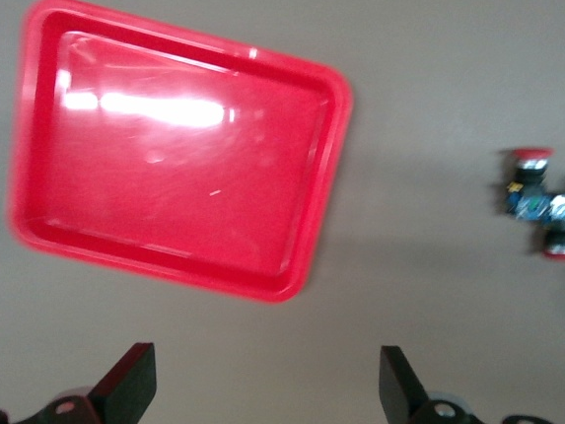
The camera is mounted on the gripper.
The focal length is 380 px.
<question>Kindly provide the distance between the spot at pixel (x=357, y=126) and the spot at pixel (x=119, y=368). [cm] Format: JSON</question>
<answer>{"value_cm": 36.3}</answer>
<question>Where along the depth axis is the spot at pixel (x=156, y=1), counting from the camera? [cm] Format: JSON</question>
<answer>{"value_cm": 40.4}</answer>
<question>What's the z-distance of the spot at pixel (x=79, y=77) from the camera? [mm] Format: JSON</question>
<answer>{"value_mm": 417}</answer>
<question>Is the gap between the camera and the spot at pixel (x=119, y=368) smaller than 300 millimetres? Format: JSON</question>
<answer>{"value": true}</answer>
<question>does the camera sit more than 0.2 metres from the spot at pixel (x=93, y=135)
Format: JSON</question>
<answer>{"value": true}</answer>
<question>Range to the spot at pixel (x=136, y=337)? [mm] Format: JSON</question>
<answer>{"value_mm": 478}</answer>
